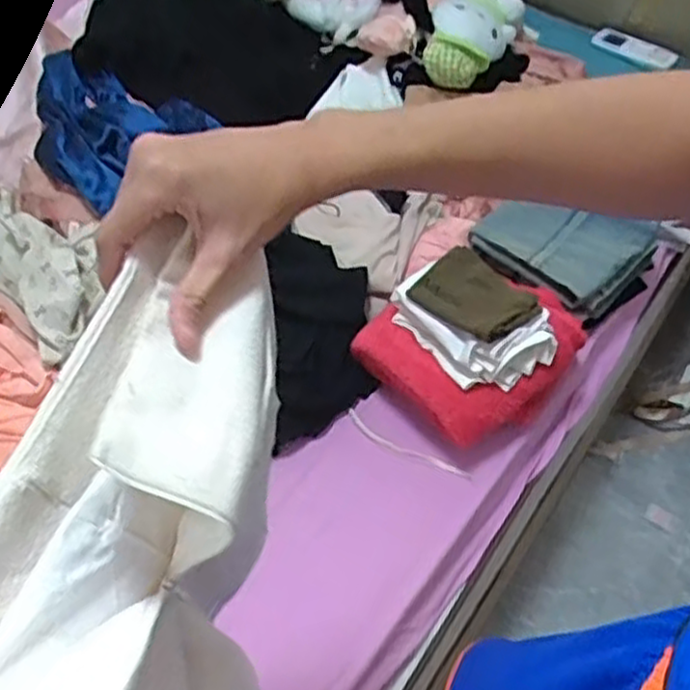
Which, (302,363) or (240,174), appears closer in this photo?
(240,174)

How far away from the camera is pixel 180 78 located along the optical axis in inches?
57.68

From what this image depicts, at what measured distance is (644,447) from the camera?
1549 mm

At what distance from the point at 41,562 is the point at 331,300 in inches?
30.51

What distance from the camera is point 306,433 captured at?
106.6 cm

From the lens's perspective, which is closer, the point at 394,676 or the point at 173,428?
the point at 173,428

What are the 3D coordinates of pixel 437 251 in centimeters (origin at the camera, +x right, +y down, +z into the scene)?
(14.3, -14.5, 118.0)

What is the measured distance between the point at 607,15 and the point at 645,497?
93.0 centimetres

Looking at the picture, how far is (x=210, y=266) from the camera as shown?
387 millimetres

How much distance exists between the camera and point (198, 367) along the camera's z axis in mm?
380

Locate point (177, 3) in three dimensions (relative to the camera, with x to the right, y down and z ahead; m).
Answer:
(-0.314, -0.638, 1.431)

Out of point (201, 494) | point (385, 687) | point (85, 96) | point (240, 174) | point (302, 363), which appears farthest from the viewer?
point (85, 96)

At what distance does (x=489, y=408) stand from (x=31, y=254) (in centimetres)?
70.5

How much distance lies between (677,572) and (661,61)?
3.091 ft

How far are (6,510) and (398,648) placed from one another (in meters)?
0.723

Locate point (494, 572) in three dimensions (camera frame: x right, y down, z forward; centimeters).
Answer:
(21.5, 32.7, 109.9)

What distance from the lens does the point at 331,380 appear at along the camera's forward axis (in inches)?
41.86

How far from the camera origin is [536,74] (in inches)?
53.65

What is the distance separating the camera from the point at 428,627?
0.975m

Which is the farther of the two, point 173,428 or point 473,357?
point 473,357

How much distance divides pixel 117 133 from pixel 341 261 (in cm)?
38.5

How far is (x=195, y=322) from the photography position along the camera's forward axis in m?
0.381

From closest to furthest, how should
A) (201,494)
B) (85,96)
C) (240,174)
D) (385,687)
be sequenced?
(201,494)
(240,174)
(385,687)
(85,96)
